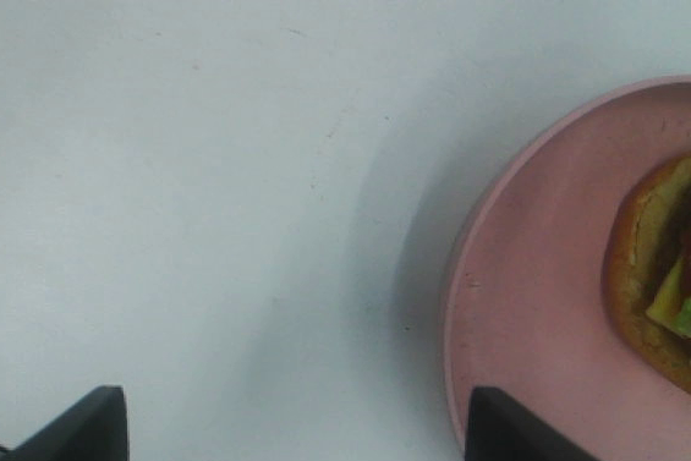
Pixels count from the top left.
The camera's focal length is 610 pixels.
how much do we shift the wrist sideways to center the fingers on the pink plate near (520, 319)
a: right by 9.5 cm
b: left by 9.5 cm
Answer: a
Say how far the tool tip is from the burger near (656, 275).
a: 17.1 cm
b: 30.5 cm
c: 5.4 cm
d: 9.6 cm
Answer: a
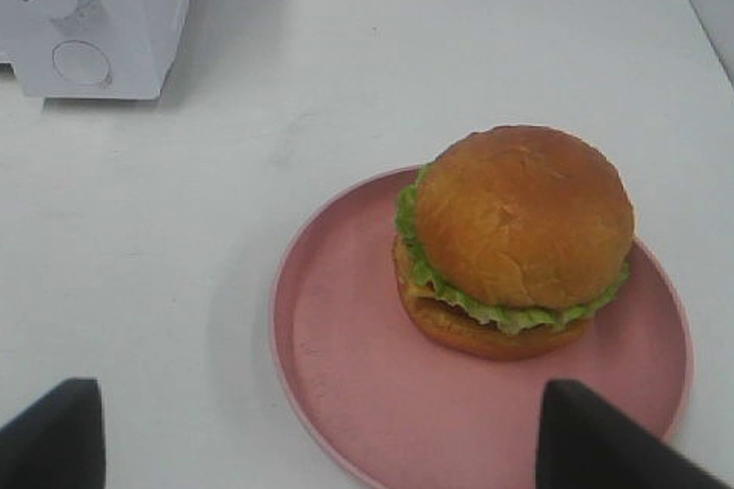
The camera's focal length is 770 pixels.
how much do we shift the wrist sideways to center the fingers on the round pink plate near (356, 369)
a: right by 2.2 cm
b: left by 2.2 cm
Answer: a
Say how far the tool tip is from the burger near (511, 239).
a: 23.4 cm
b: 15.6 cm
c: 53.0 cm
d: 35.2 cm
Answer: a
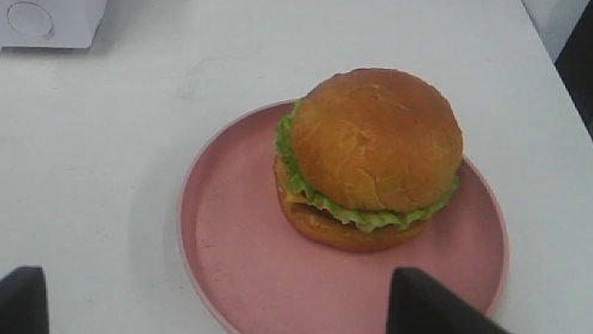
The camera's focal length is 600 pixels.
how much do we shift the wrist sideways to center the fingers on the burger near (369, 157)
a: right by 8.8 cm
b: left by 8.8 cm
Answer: a
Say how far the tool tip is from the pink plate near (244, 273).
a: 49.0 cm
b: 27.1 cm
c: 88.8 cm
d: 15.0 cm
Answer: b
